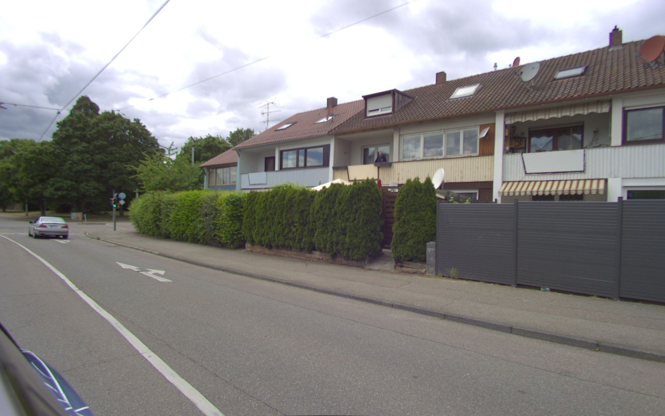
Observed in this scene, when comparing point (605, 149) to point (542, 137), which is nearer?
point (605, 149)

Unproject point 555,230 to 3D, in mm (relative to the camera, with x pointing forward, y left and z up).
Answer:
(7168, -4740, -473)

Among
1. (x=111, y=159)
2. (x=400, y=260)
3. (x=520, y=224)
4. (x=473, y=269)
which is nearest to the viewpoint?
(x=520, y=224)

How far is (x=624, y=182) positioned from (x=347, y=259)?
9.98 meters

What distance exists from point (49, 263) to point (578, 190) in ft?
57.9

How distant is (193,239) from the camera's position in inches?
720

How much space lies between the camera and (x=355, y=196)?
10430 millimetres

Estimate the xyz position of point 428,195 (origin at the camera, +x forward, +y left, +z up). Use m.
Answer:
(9.36, -2.75, 0.29)

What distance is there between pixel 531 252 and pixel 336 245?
5.47 meters

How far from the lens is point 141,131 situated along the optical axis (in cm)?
5837

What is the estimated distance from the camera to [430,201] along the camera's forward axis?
9.23 m

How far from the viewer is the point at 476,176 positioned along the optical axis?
49.1 feet

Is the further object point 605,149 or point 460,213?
point 605,149

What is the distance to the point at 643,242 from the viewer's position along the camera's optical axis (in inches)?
249

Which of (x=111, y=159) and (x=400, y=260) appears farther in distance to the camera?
(x=111, y=159)

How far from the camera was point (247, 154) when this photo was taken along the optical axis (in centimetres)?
2640

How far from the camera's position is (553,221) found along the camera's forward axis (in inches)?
285

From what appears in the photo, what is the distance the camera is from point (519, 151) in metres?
15.4

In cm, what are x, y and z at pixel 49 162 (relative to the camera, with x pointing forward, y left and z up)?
(4998, 4026, 619)

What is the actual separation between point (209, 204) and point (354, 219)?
8924 millimetres

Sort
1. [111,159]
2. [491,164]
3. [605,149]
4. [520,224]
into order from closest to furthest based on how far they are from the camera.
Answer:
1. [520,224]
2. [605,149]
3. [491,164]
4. [111,159]

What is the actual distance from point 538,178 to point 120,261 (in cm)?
1590

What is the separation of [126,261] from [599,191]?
1639cm
